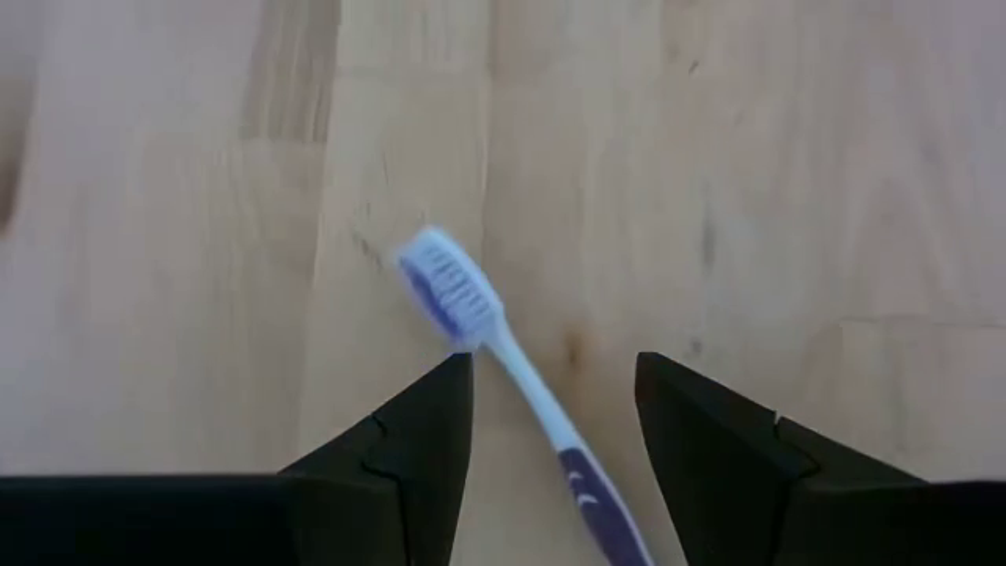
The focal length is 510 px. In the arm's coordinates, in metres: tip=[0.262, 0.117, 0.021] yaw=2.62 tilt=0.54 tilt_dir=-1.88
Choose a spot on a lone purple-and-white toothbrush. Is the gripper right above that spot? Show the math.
Lone purple-and-white toothbrush: pixel (473, 315)
Spot straight below the gripper: (557, 371)
Offset right in the image ≈ -0.022 m
Offset up in the image ≈ 0.014 m
Image right, in the arm's axes = (cos(yaw), sin(yaw)) = (cos(2.62), sin(2.62)) = (-0.867, 0.498)
Image up, in the arm's axes = (-sin(yaw), cos(yaw)) = (-0.498, -0.867)
Move = offset right × image right + offset up × image up = -0.022 × (-0.867, 0.498) + 0.014 × (-0.498, -0.867) = (0.012, -0.023) m
Target = tip + move = (0.262, 0.117) + (0.012, -0.023) = (0.274, 0.094) m
Length of the move = √(0.012² + (-0.023)²) = 0.026 m
Lined up (within 0.02 m)? 0.026 ≥ 0.02, so no
